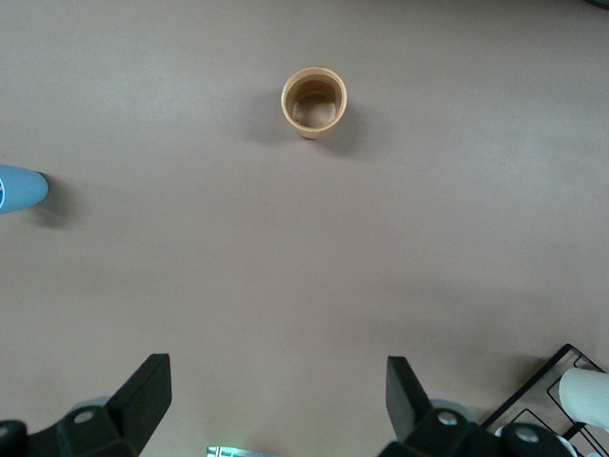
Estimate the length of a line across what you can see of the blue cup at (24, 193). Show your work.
Physical span ≈ 6.1 cm
Endpoints: (24, 168), (24, 208)
Apparent span = 208 - 168 = 40 px
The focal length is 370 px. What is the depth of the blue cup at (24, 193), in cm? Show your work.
Distance = focal length * physical span / apparent span = 370 * 6.1 / 40 = 56.4 cm
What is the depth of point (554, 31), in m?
0.561
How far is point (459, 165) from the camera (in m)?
0.596
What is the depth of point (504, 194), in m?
0.602
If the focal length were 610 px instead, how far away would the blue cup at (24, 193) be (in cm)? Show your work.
Distance = focal length * physical span / apparent span = 610 * 6.1 / 40 = 93.0 cm
